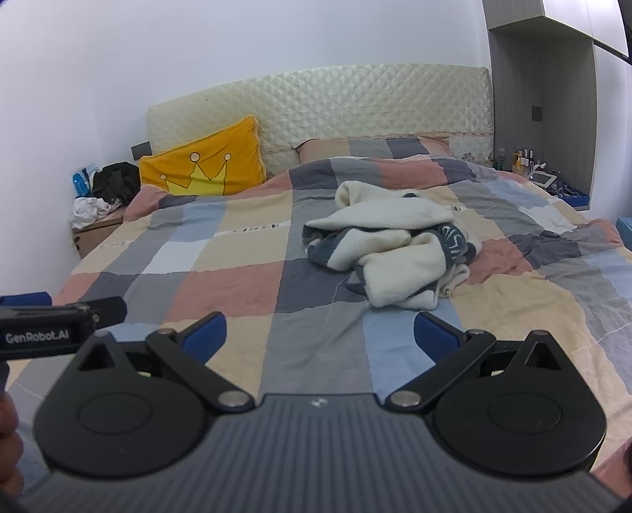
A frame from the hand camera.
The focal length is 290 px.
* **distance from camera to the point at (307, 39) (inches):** 46.3
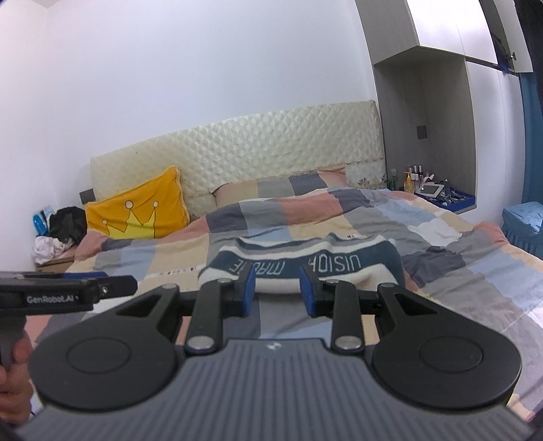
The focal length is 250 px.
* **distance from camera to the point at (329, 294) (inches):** 3.7
